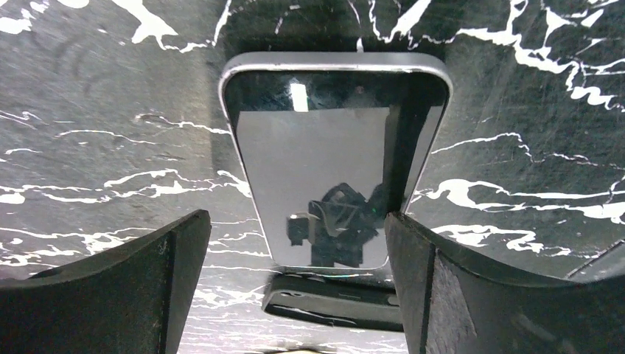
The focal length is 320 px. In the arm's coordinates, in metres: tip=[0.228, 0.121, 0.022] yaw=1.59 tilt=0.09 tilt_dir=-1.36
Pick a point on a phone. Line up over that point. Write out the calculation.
Phone: at (334, 113)
Where the gripper would land: (297, 208)
Gap right in the image ≈ 0.014 m
Gap up in the image ≈ 0.059 m
Image right, in the arm's axes = (cos(yaw), sin(yaw)) = (cos(1.59), sin(1.59)) = (-0.019, 1.000)
Image up, in the arm's axes = (-sin(yaw), cos(yaw)) = (-1.000, -0.019)
Move = gap right × image right + gap up × image up = 0.014 × (-0.019, 1.000) + 0.059 × (-1.000, -0.019) = (-0.059, 0.013) m
Target = tip + move = (0.228, 0.121) + (-0.059, 0.013) = (0.169, 0.134) m
Distance to move = √((-0.059)² + 0.013²) = 0.060 m
Lined up already (within 0.02 m)? 0.060 ≥ 0.02, so no
